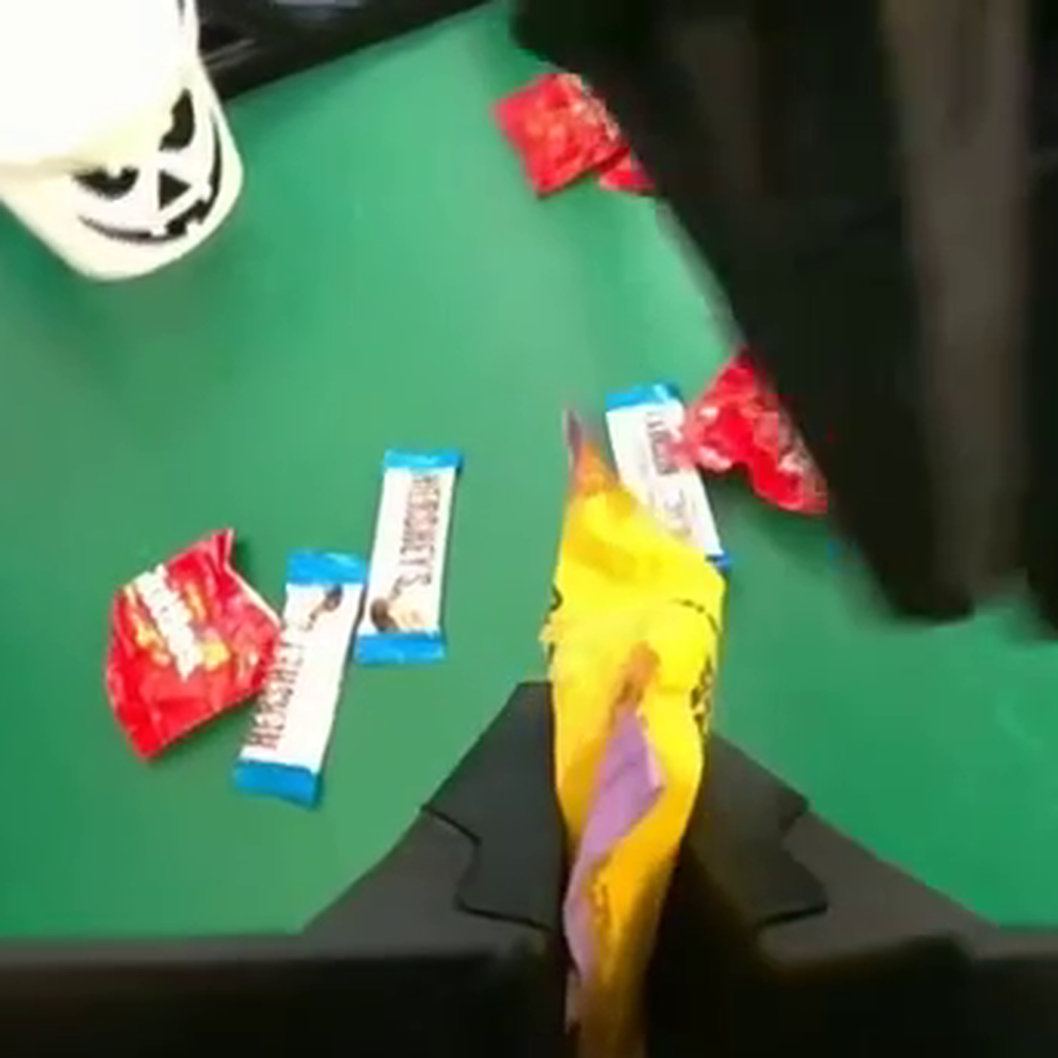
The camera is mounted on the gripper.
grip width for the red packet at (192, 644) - 6.9 centimeters
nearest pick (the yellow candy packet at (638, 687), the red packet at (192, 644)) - the yellow candy packet
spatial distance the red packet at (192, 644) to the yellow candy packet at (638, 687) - 33.6 centimeters
